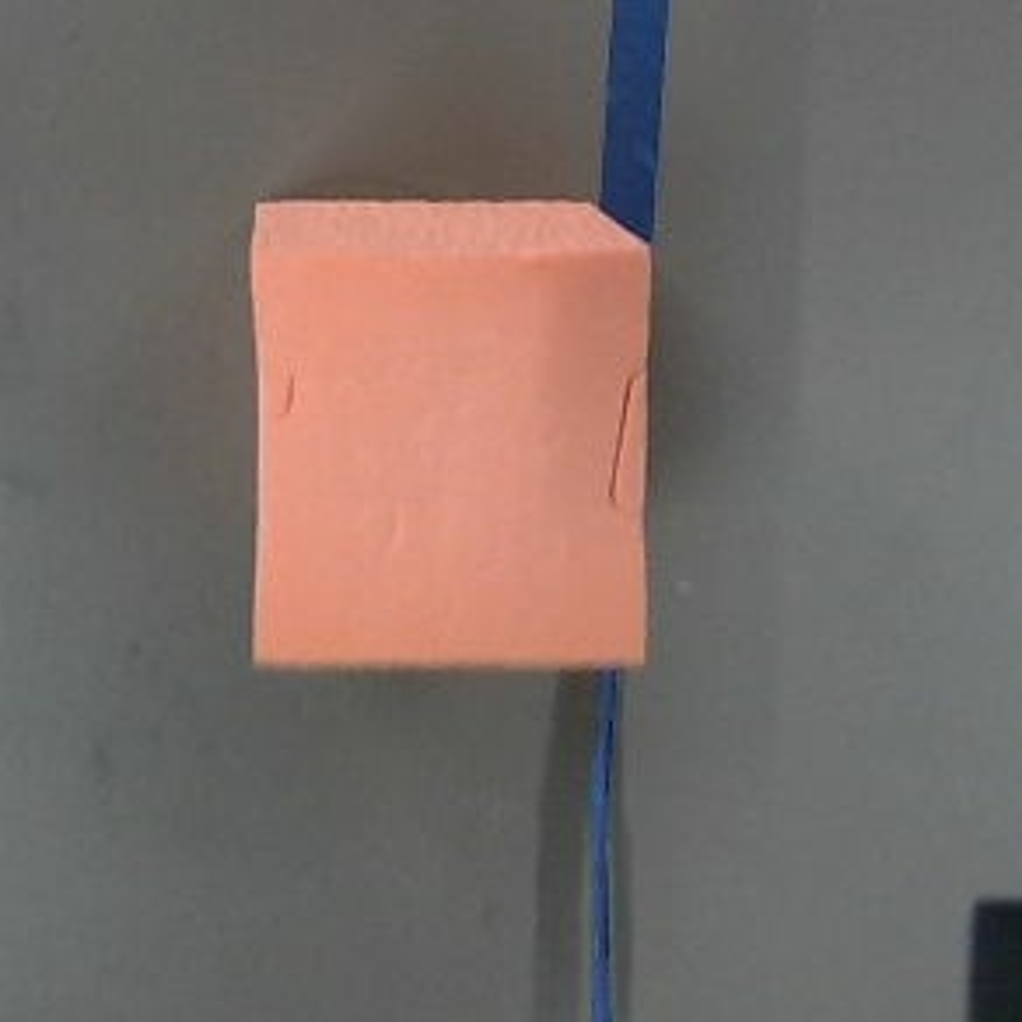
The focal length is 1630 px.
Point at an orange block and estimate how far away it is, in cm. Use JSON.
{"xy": [449, 348], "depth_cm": 23.2}
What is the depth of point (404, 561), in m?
0.24
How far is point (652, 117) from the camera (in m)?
0.28
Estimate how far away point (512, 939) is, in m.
0.32
